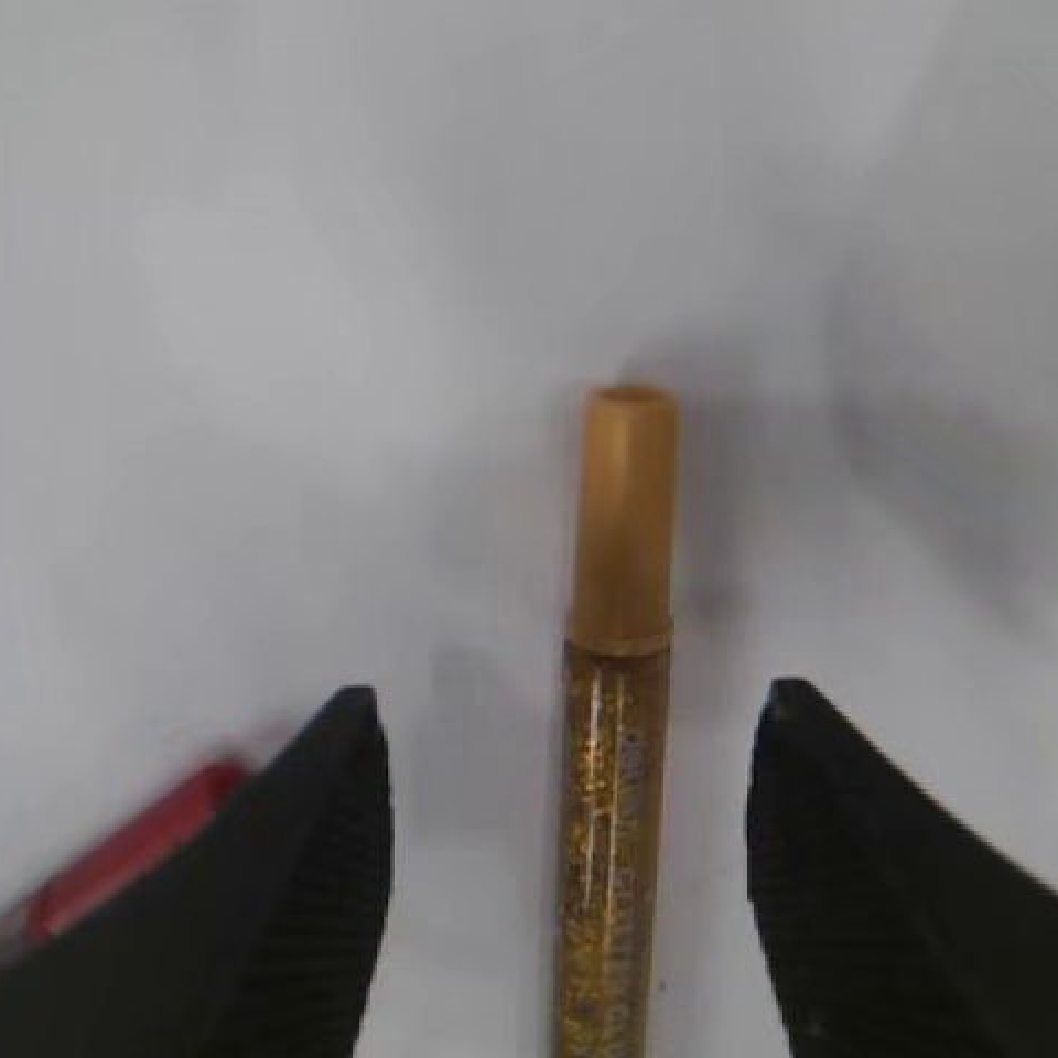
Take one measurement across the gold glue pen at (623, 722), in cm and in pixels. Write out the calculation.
Physical size ≈ 1.3 cm
Edges: (564, 719), (667, 725)
Apparent size = √((667 − 564)² + (725 − 719)²) = 103 px
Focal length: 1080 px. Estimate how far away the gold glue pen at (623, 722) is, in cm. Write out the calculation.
Depth = focal length × physical size / apparent size = 1080 × 1.3 / 103 = 13.6 cm
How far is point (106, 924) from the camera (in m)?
0.075
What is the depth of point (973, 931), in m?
0.072
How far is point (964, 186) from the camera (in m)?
0.132
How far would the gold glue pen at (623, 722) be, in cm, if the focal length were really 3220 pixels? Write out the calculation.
Depth = focal length × physical size / apparent size = 3220 × 1.3 / 103 = 40.6 cm
